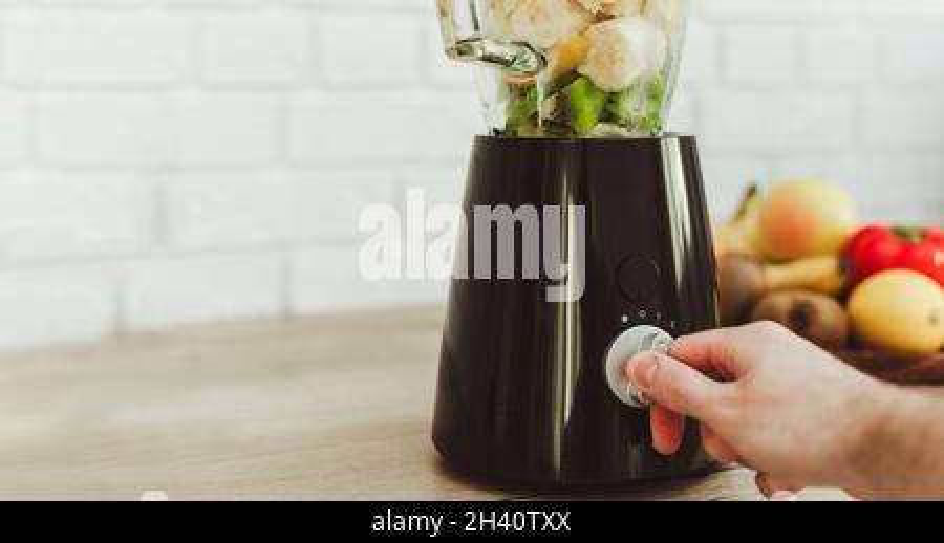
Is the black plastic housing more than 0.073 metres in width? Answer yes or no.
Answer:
yes
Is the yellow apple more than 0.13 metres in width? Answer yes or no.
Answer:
no
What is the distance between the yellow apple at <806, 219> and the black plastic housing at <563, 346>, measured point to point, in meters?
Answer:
0.52
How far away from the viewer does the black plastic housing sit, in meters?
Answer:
1.00
